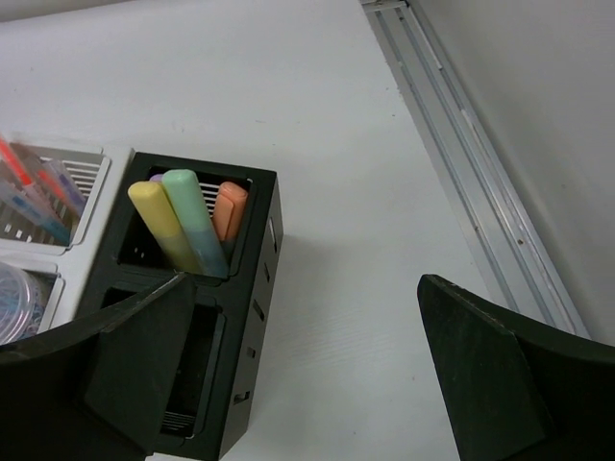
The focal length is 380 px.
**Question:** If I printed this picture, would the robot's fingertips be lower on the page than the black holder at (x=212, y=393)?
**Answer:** no

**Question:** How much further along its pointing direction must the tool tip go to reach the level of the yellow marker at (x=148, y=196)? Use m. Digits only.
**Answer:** 0.094

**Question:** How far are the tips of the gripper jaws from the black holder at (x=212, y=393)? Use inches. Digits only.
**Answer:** 4.6

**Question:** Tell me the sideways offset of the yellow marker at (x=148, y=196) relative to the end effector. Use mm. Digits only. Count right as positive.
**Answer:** -102

